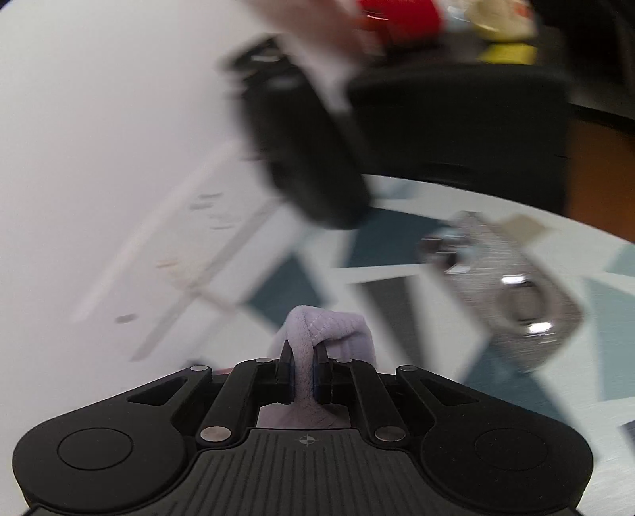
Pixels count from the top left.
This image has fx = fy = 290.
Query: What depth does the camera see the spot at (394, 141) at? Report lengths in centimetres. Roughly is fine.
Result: 33 cm
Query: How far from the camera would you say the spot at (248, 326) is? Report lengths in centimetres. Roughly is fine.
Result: 35 cm
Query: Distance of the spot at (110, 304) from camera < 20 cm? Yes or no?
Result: no
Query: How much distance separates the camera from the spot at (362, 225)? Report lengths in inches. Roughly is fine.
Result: 14 in
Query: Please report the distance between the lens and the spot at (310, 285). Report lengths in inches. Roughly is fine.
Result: 13 in
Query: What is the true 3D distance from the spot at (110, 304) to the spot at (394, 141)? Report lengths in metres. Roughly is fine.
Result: 0.39 m
